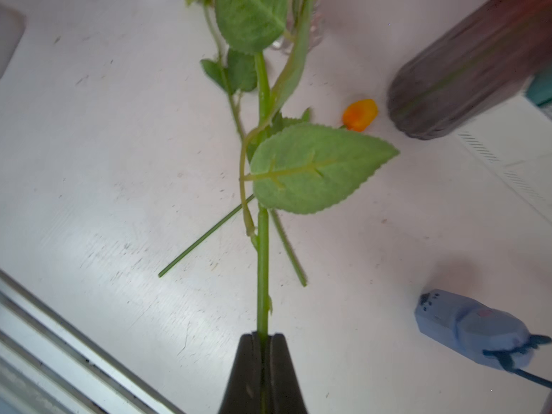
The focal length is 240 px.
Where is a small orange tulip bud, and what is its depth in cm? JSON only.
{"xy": [360, 114], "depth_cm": 30.2}
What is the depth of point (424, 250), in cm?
32.7
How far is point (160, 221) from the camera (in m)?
0.29
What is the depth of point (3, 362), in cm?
26.6
